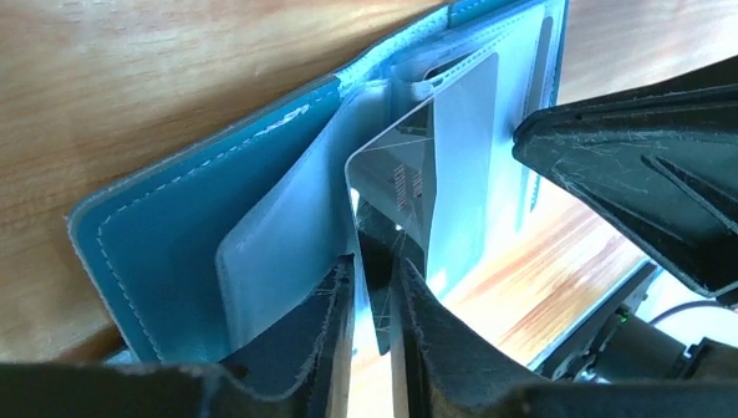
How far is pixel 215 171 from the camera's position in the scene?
108 millimetres

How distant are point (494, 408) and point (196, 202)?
83mm

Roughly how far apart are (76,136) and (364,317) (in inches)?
3.90

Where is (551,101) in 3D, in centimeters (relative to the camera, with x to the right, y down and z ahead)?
(6.6, -3.9, 19.2)

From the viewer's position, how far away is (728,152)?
0.467 ft

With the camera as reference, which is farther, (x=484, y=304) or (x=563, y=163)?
(x=484, y=304)

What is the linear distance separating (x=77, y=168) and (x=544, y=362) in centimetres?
38.0

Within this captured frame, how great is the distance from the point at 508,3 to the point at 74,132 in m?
0.120

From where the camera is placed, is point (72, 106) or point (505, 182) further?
point (505, 182)

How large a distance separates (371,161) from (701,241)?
0.114 metres

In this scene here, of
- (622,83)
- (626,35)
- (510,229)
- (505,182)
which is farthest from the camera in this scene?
(622,83)

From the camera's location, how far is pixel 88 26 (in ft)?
0.271

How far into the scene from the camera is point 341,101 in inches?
4.88

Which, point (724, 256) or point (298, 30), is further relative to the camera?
point (724, 256)

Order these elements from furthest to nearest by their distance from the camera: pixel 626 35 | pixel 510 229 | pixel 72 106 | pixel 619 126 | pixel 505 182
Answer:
pixel 626 35
pixel 510 229
pixel 505 182
pixel 619 126
pixel 72 106

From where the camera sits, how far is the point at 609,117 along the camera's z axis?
15.4 cm

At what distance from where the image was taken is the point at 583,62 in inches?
8.36

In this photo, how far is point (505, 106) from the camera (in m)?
0.161

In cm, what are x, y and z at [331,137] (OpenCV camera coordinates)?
(-0.9, -1.6, 12.3)

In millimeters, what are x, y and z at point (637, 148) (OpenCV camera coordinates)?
(75, -17, 148)

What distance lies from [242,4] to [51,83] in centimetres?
3.5

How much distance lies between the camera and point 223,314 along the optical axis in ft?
0.412

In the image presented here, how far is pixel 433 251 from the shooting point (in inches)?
6.36
